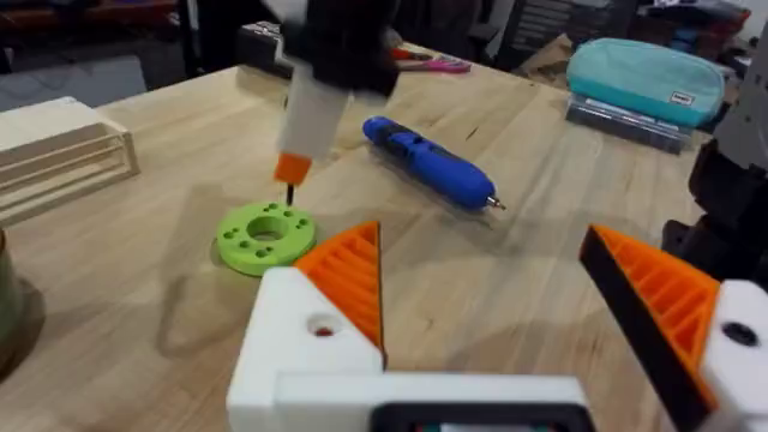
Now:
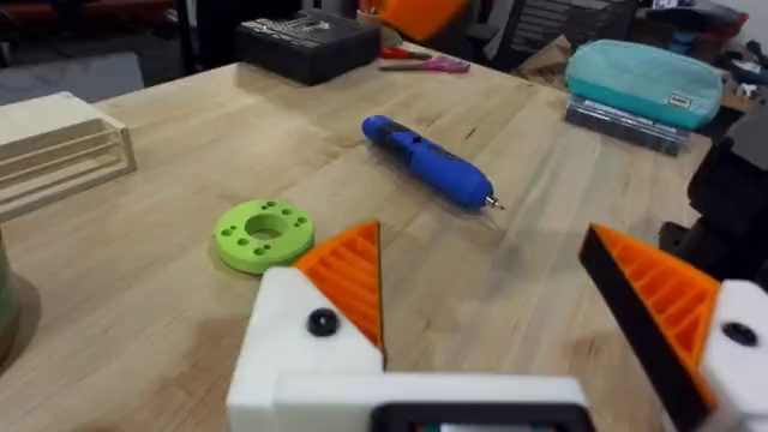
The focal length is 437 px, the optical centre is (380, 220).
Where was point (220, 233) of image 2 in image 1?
[222, 235]
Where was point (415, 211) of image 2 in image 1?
[417, 212]
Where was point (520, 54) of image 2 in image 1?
[521, 53]
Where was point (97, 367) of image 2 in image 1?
[101, 370]
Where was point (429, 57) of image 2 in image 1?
[429, 57]
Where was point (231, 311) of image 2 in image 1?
[232, 312]
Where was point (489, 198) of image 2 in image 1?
[490, 198]
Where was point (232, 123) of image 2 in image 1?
[233, 125]
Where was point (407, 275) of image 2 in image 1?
[409, 275]
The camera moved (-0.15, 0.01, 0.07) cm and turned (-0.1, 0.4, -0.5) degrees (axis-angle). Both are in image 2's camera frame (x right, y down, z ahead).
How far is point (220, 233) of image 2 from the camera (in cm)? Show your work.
In image 1: (222, 235)
Lens distortion: small
Without the rotation = (222, 235) rotated by (0.1, -0.4, 0.5) degrees = (218, 233)
Parallax in x = 218 - 220 = -2 px, too small to triangulate
Estimated depth ≈ 38.4 cm
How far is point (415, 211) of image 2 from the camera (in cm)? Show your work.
In image 1: (417, 212)
Lens distortion: small
Without the rotation = (417, 212) rotated by (0.1, -0.4, 0.5) degrees = (414, 212)
Parallax in x = 414 - 415 = -1 px, too small to triangulate
Estimated depth ≈ 48.8 cm
